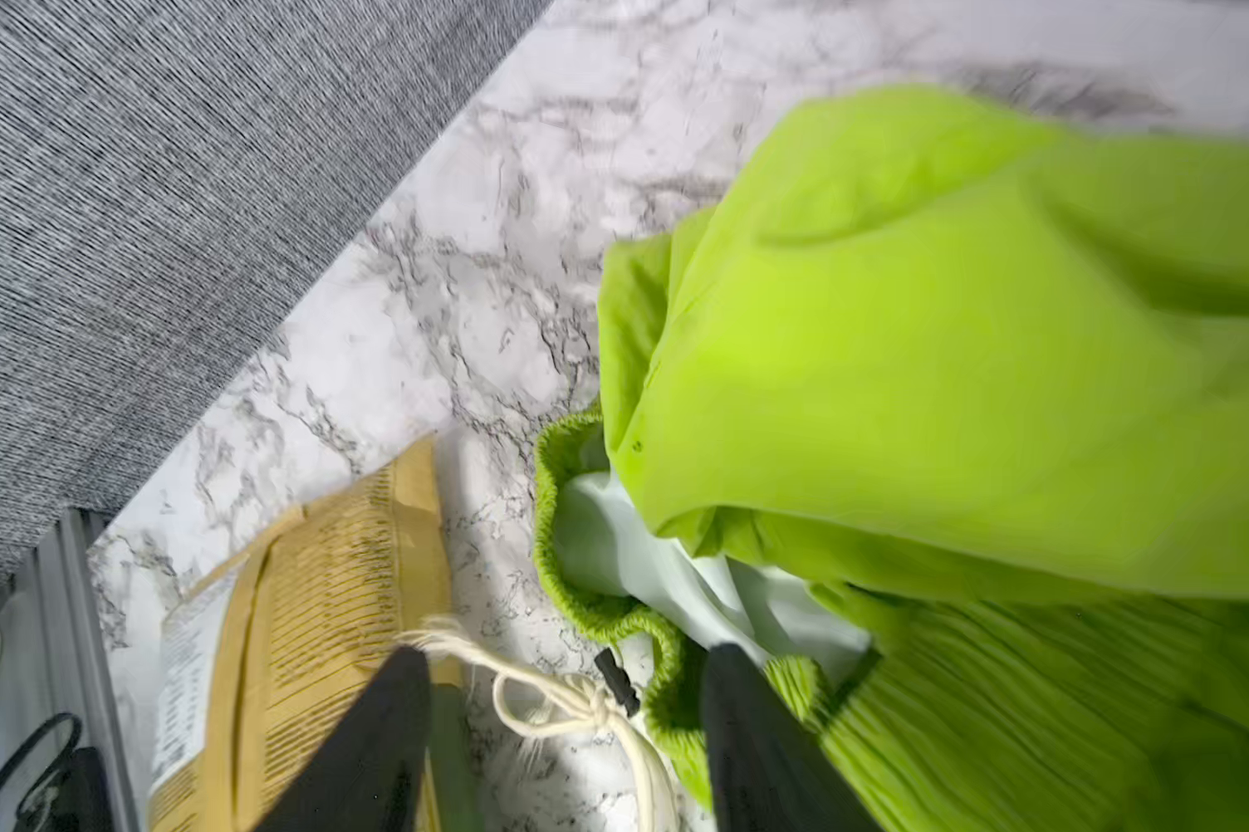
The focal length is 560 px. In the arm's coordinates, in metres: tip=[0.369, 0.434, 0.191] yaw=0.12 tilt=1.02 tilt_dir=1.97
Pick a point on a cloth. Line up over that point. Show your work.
Cloth: pixel (742, 604)
Where the gripper would land: (732, 680)
Error right in the image ≈ 0.015 m
Error up in the image ≈ 0.023 m
Image right, in the arm's axes = (cos(yaw), sin(yaw)) = (cos(0.12), sin(0.12)) = (0.993, 0.120)
Image up, in the arm's axes = (-sin(yaw), cos(yaw)) = (-0.120, 0.993)
Move = error right × image right + error up × image up = 0.015 × (0.993, 0.120) + 0.023 × (-0.120, 0.993) = (0.012, 0.025) m
Goal = tip + move = (0.369, 0.434) + (0.012, 0.025) = (0.381, 0.459) m
Length of the move = √(0.012² + 0.025²) = 0.028 m
Lined up already (within 0.02 m)? 0.028 ≥ 0.02, so no
